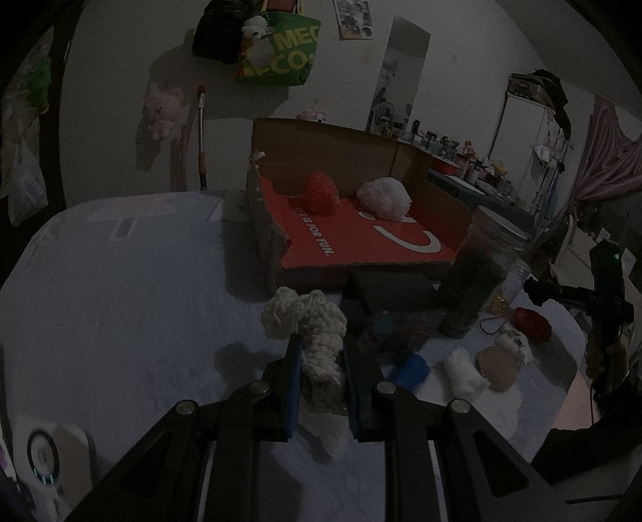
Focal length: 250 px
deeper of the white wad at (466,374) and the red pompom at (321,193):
the red pompom
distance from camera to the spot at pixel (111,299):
0.166 m
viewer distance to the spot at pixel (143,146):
0.828 m
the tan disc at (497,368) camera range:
0.186 m
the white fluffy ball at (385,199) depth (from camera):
0.393 m
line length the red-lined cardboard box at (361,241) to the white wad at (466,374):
0.216 m
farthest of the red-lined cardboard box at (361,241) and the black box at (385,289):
the red-lined cardboard box
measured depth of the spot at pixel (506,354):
0.200 m
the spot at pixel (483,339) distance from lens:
0.229 m
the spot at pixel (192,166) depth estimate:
1.006 m
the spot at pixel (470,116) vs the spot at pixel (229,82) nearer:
the spot at pixel (229,82)
